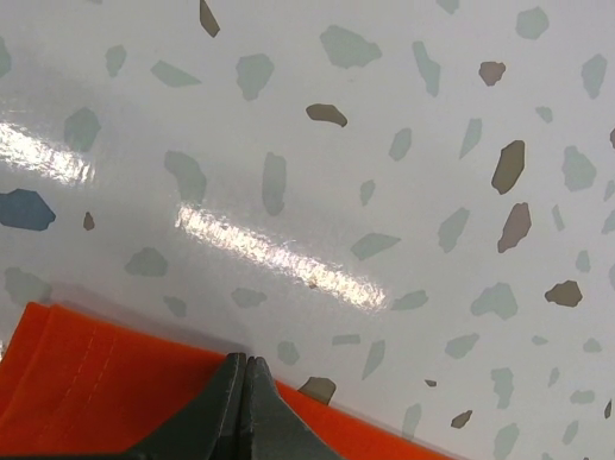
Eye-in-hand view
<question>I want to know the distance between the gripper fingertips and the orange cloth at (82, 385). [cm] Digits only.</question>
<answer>5.0</answer>
